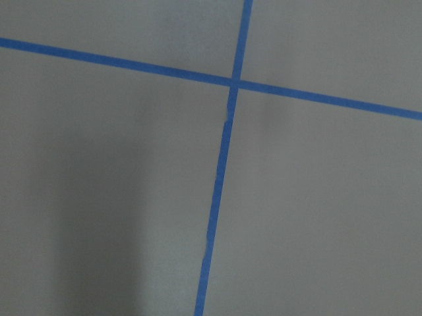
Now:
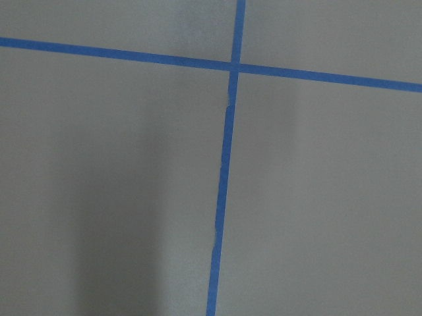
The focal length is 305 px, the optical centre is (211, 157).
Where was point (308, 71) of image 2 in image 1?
[305, 91]
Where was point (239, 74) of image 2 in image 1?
[239, 90]
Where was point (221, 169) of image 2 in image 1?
[215, 181]
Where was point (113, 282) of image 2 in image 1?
[105, 286]
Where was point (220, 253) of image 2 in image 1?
[210, 262]
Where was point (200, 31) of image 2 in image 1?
[203, 45]
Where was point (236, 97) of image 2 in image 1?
[234, 113]
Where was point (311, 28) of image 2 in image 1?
[311, 50]
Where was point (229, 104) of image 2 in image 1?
[227, 119]
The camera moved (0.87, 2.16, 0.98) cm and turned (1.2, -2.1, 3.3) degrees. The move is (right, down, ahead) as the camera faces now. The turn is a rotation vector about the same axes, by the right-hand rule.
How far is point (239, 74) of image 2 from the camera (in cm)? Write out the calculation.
In image 1: (239, 90)
Lens distortion: small
Corrected for the turn = (239, 90) rotated by (-1.2, 2.1, -3.3) degrees = (246, 95)
Disparity in y = 95 − 74 = 21 px
Pixels from centre = 95 − 157 = -62 px
Depth = (focal length × move down − pixels from centre × move ahead) / disparity = (305 × 2.16 − (-62) × 0.98) / 21 = (658.8 − (-60.76)) / 21 = 719.56 / 21 = 34.3 cm
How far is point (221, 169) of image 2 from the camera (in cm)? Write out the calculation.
In image 1: (215, 181)
Lens distortion: small
Corrected for the turn = (215, 181) rotated by (-1.2, 2.1, -3.3) degrees = (228, 187)
Disparity in y = 187 − 169 = 18 px
Pixels from centre = 187 − 157 = 30 px
Depth = (focal length × move down − pixels from centre × move ahead) / disparity = (305 × 2.16 − 30 × 0.98) / 18 = (658.8 − 29.4) / 18 = 629.4 / 18 = 35.0 cm
